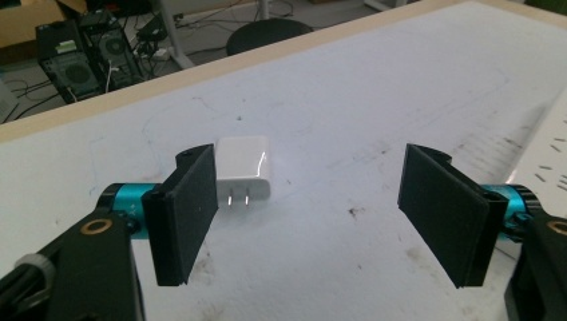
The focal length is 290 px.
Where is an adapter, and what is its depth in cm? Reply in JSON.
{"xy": [245, 167], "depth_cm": 22.4}
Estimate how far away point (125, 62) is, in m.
1.405
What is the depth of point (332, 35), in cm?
46.5
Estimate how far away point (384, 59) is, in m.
0.388
